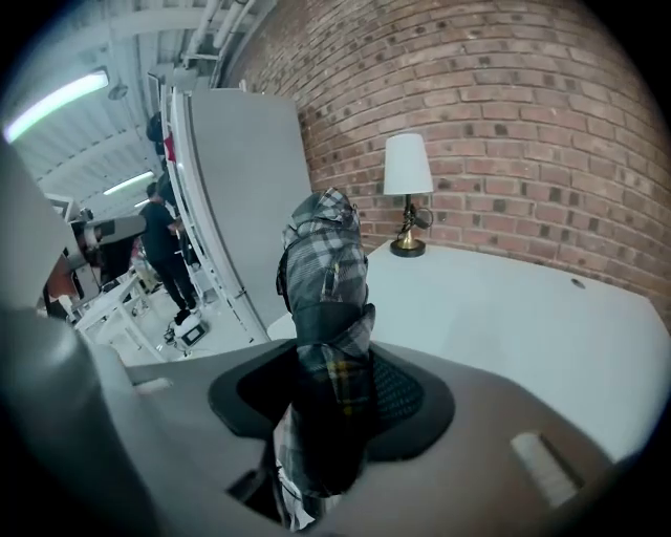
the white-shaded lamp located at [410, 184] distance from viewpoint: 394 millimeters
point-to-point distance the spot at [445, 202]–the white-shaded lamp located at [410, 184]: 184 millimeters
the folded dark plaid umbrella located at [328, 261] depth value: 95 millimeters
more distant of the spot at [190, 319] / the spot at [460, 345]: the spot at [190, 319]
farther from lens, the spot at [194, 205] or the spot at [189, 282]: the spot at [189, 282]
